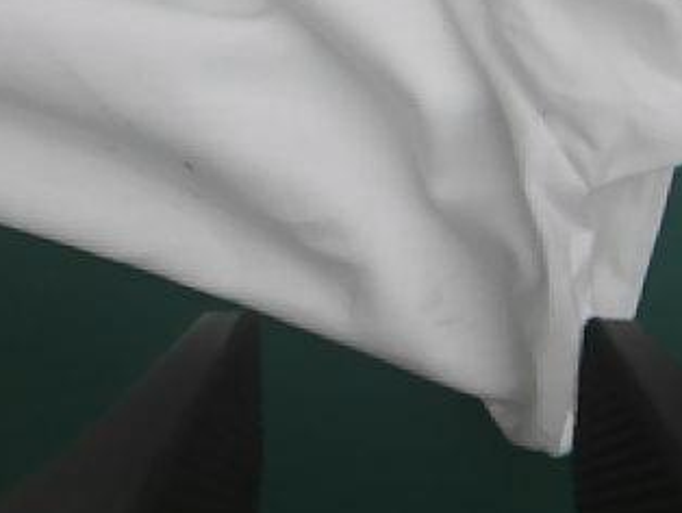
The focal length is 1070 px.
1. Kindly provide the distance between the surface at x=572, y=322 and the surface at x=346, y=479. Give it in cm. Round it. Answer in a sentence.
That's roughly 8 centimetres.
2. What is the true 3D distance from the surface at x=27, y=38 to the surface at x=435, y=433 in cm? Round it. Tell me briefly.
Somewhere around 13 centimetres.
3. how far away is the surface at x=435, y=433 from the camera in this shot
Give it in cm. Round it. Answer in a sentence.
I'd say 26 centimetres.
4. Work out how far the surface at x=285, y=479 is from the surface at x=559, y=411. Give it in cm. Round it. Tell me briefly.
Around 7 centimetres, point to point.
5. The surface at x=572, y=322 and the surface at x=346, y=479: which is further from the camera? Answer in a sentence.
That's the surface at x=346, y=479.
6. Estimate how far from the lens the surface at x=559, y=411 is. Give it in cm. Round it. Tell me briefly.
Approximately 23 centimetres.
